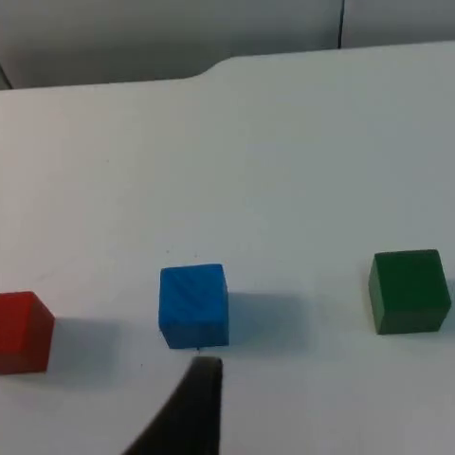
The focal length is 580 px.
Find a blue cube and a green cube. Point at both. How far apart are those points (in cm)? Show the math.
Blue cube: pixel (194, 306), depth ≈ 43.3 cm
Green cube: pixel (409, 290), depth ≈ 42.8 cm
Gap across the image ≈ 16.0 cm
Depth gap = 43.3 − 42.8 = 0.5 cm
Straight-line distance = √(gap across the image² + depth gap²) = √(16.0² + 0.5²) = 16.0 cm
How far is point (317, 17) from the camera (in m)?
0.648
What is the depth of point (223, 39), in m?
0.668
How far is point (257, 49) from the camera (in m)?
0.682
